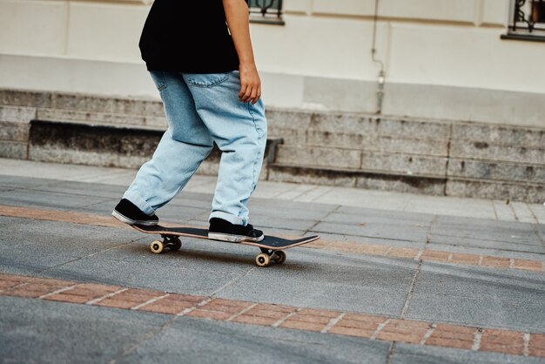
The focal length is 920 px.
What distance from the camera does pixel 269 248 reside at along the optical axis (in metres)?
5.20

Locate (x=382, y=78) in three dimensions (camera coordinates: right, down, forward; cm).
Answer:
(151, -141, 1264)

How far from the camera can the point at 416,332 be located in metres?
3.91

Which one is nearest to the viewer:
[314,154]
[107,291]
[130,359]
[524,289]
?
[130,359]

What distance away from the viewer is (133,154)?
452 inches

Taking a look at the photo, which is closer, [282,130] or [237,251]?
[237,251]

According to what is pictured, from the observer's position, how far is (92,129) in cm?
1150

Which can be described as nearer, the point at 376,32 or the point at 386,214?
the point at 386,214

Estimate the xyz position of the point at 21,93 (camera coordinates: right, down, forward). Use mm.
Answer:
(-3543, -1247, 13008)

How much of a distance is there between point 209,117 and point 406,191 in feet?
20.3

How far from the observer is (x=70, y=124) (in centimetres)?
1154

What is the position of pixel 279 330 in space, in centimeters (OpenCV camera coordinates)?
(3, 61, 378)

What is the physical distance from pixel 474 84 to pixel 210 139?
7691mm

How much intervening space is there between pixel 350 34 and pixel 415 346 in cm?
949

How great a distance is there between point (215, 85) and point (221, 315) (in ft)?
5.34

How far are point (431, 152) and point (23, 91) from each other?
5759 mm

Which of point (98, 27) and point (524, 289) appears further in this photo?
point (98, 27)

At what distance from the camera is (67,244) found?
5477 mm

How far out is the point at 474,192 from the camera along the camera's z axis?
10992 mm

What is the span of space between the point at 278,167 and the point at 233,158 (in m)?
6.11

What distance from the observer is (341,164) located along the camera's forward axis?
1167cm

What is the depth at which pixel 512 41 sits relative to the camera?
487 inches

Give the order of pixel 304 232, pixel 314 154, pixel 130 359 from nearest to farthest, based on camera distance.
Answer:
pixel 130 359
pixel 304 232
pixel 314 154
